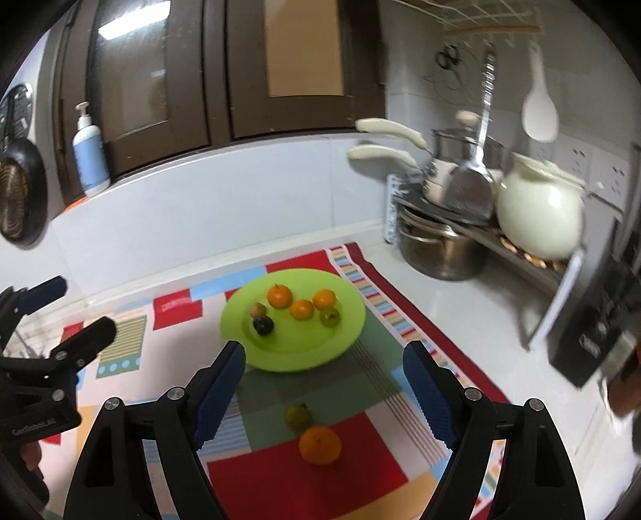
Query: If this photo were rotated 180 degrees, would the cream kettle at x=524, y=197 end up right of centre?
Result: No.
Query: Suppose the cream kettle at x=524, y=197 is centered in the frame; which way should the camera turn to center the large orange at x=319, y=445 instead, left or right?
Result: Left.
